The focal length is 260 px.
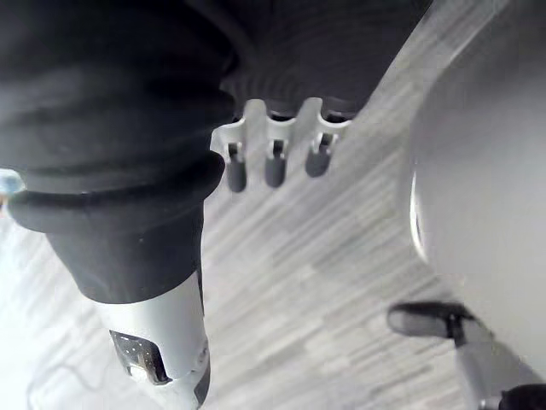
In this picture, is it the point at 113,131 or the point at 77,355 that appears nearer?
the point at 113,131

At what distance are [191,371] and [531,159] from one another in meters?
0.173

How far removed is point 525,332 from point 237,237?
1.970 ft

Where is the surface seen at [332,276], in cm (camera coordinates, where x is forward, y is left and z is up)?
(58.5, -15.0, -14.0)

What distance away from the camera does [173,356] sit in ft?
0.211

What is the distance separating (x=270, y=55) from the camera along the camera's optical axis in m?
0.065

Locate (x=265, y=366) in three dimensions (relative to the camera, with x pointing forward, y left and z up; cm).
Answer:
(65.8, 0.2, -38.9)

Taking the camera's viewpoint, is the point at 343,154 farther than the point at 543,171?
Yes

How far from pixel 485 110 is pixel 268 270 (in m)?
0.558

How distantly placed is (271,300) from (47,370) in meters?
1.297

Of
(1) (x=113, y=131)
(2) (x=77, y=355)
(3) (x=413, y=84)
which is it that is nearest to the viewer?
(1) (x=113, y=131)

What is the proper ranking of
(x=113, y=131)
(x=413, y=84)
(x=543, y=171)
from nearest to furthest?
(x=113, y=131)
(x=543, y=171)
(x=413, y=84)

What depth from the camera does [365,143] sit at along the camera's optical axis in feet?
1.823

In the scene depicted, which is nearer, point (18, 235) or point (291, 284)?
point (291, 284)

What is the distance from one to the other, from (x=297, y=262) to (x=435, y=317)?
0.297 m

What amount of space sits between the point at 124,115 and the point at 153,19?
0.049 ft

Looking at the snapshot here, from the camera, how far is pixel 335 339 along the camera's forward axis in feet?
1.911

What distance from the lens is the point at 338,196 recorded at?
580mm

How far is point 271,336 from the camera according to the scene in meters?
0.649

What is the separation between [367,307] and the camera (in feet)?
1.832

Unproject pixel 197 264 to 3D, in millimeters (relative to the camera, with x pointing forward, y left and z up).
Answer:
(74, 20, -14)

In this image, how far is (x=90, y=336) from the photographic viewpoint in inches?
40.24

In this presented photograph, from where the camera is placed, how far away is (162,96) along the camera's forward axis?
4.3 cm
